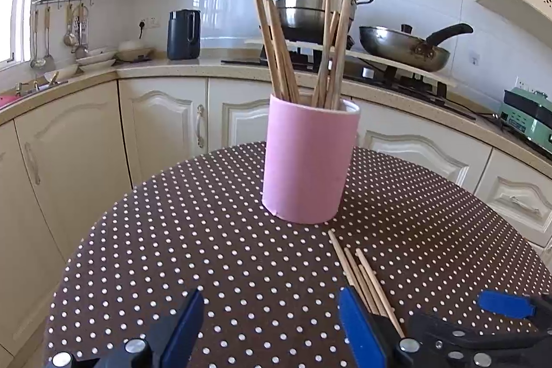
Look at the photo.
To crop the black kettle out of this picture while leaving the pink cup in, which edge, right or left, should the crop come from?
Options: left | right
left
Which direction, right or left as seen in the image, should the black kettle be nudged to get it farther from the pink cup?
Options: right | left
left
If the photo is cropped starting at the upper edge, would the pink cup be removed before the black kettle?
Options: no | yes
no
